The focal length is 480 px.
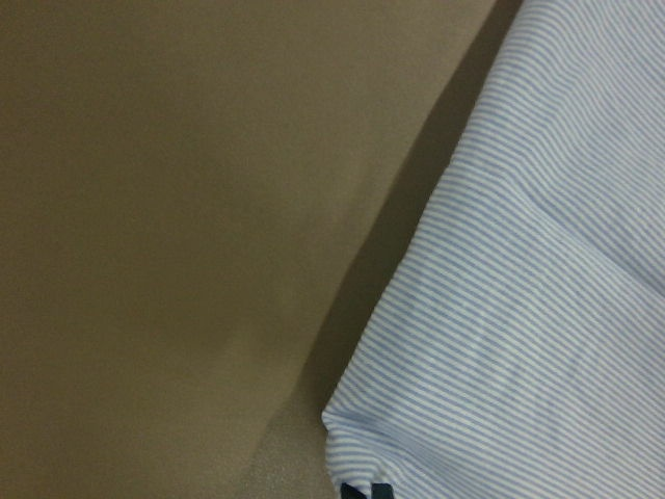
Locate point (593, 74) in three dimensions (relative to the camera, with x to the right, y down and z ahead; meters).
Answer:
(0.097, -0.066, 0.179)

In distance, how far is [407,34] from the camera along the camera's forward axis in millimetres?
168

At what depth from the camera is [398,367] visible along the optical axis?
156 millimetres

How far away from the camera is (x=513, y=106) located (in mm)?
165

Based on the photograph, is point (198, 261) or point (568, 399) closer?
point (198, 261)

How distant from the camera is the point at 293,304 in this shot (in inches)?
6.55

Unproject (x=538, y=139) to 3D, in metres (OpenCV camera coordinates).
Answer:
(0.072, -0.039, 0.169)

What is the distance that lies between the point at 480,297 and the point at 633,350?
0.256 ft

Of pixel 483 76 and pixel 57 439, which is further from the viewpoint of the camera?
pixel 483 76

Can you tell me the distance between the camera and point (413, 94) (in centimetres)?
17.0

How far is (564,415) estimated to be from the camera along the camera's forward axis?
17.8cm

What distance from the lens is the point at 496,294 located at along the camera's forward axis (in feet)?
0.54

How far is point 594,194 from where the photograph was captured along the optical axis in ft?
0.59

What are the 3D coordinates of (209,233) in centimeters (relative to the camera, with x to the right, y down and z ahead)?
(-4.0, -0.6, 15.7)

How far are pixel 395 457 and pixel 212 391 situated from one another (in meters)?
0.07

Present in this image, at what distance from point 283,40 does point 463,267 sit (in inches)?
3.75

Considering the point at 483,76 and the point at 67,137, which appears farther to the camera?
the point at 483,76

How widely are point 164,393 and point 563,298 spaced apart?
0.14 meters

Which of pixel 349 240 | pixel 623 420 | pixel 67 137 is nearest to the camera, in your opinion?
pixel 67 137

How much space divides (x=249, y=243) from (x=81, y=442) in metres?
0.08

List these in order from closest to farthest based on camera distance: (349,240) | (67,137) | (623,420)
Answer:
(67,137) → (349,240) → (623,420)

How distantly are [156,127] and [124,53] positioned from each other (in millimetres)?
23

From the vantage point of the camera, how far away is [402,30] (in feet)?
0.55
